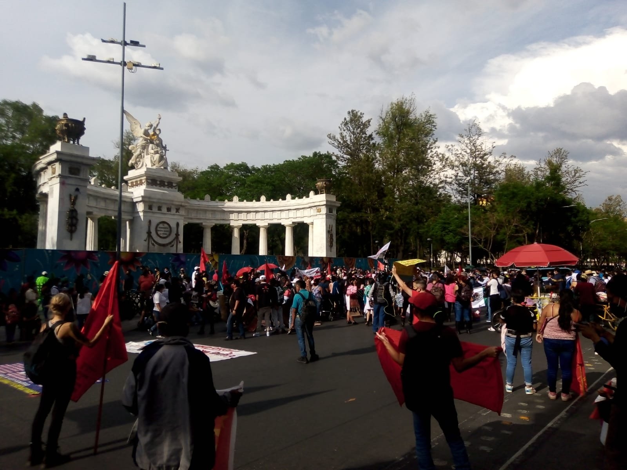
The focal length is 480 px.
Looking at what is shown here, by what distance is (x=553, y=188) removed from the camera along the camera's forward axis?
4197 cm

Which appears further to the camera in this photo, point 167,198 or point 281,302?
point 167,198

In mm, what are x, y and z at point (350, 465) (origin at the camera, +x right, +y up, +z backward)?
(351, -2162, -4512)

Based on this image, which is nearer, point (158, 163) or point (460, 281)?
point (460, 281)

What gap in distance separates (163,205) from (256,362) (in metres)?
27.1

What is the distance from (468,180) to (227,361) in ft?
142

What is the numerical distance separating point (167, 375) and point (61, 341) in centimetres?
212

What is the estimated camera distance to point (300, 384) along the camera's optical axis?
7.66 m

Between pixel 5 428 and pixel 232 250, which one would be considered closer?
pixel 5 428

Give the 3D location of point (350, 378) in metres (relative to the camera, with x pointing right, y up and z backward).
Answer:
(0.61, -2.41, -8.03)

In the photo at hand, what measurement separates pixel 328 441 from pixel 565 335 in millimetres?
3613

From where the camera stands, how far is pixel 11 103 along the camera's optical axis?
1300 inches

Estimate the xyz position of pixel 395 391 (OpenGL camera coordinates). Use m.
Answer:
(0.82, -1.56, -4.80)

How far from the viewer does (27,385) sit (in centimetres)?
760

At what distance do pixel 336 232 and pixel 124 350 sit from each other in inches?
1599

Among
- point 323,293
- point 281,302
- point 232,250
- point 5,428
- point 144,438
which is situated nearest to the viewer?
point 144,438

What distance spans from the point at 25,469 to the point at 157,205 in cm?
3102

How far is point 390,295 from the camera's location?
13.1 meters

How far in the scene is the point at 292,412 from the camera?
243 inches

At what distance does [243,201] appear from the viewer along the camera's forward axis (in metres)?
40.8

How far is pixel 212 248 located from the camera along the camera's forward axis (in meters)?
53.6

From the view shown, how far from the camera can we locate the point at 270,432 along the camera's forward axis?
5422mm

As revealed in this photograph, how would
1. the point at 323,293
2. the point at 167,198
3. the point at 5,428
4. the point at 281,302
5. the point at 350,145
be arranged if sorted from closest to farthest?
the point at 5,428 < the point at 281,302 < the point at 323,293 < the point at 167,198 < the point at 350,145
